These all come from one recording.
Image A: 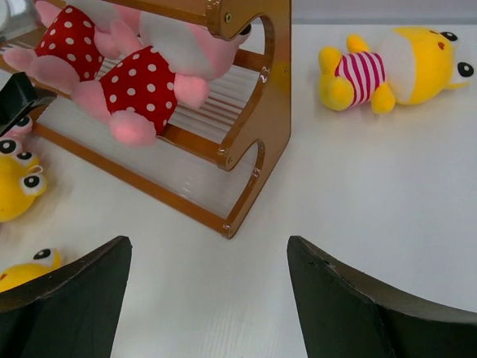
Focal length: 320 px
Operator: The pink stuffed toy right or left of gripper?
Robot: left
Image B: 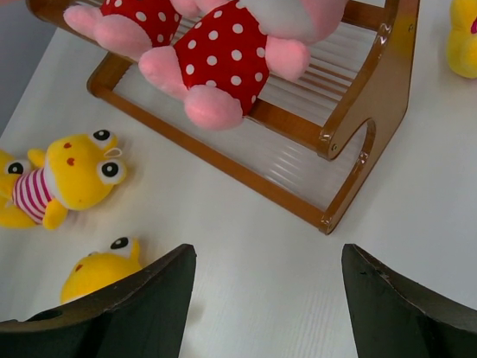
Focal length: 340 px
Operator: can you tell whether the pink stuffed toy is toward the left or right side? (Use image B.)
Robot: left
